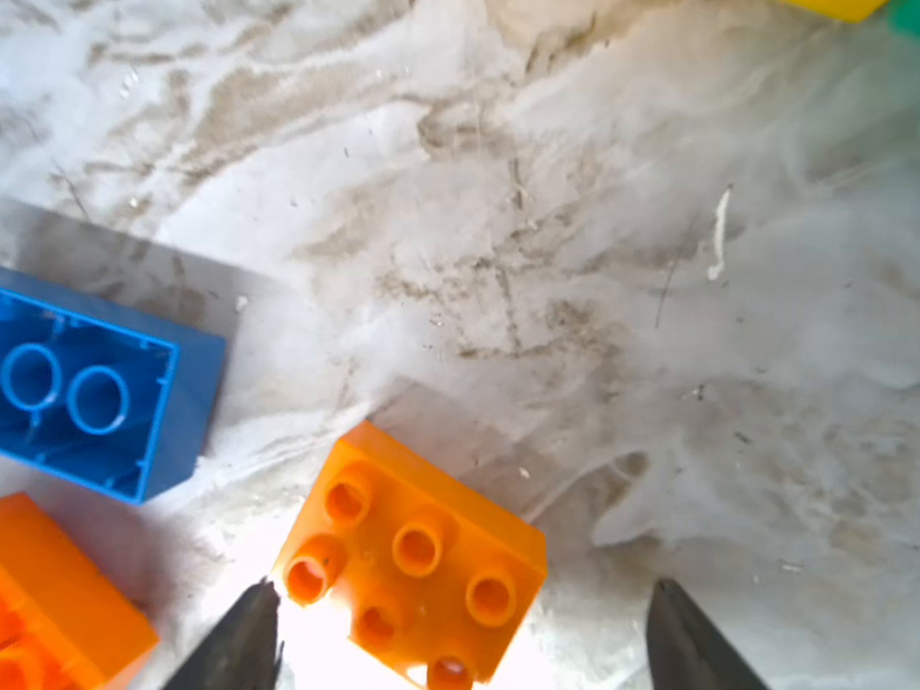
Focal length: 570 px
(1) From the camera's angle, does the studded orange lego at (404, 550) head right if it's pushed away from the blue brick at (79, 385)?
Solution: yes
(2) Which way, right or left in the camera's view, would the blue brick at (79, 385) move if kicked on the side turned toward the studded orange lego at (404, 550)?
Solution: left
